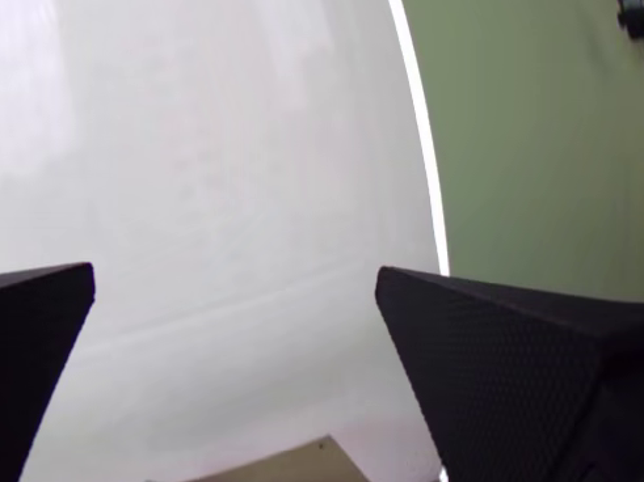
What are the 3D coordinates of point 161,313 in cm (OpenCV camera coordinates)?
(-19.8, 9.7, 54.4)

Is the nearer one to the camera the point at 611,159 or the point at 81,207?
the point at 81,207

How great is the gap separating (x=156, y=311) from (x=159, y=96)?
27.0 centimetres

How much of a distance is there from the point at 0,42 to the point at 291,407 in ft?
2.111

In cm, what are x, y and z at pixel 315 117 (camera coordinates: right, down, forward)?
(-0.7, -16.4, 58.7)

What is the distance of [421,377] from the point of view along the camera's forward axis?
96 mm

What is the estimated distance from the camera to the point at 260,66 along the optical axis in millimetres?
540

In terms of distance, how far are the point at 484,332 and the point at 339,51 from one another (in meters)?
0.581

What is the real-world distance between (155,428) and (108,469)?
0.103 metres

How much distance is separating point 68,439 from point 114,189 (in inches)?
14.30

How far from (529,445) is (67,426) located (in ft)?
2.046

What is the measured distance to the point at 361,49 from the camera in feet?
1.967

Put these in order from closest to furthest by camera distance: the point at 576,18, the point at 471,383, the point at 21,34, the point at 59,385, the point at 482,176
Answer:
the point at 471,383, the point at 21,34, the point at 59,385, the point at 482,176, the point at 576,18

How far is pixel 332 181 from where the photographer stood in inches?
24.21

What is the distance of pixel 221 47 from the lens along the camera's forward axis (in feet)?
1.684

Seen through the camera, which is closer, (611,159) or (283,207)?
(283,207)

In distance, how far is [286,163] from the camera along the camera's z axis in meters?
0.581

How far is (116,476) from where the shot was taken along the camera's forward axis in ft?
1.797

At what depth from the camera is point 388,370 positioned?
72.1 centimetres

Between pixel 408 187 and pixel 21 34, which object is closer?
pixel 21 34

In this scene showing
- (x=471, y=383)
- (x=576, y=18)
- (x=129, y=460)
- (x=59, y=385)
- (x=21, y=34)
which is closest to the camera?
(x=471, y=383)

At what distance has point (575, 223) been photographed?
0.893 m

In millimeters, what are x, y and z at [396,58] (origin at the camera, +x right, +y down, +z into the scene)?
(119, -266, 627)
